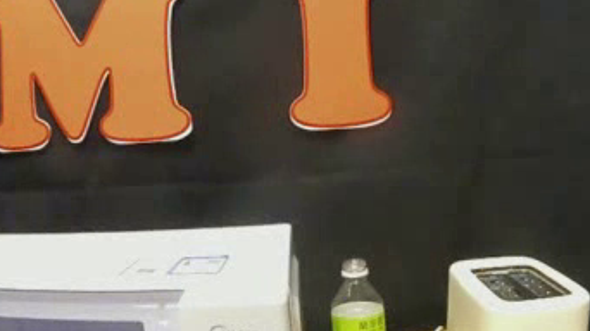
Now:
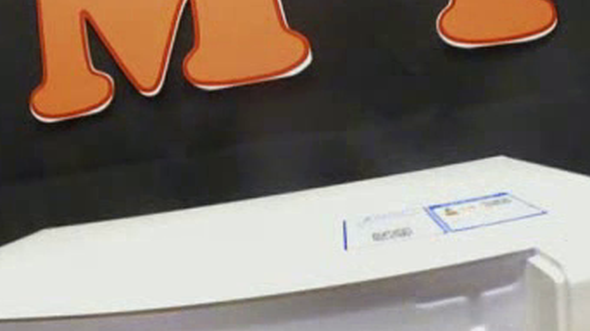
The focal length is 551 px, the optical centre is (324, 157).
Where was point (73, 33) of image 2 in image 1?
[24, 89]
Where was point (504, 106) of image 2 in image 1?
[337, 176]
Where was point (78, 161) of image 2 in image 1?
[20, 182]
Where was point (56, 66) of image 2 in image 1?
[10, 111]
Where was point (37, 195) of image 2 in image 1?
out of view
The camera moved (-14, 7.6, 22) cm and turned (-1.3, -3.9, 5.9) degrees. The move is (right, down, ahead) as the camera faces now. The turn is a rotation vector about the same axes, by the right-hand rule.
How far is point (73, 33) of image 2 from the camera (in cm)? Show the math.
In image 1: (24, 89)
Lens distortion: too large to triangulate
Depth ≈ 62.8 cm
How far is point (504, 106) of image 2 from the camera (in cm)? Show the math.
In image 1: (337, 176)
Lens distortion: too large to triangulate
Depth ≈ 63.0 cm
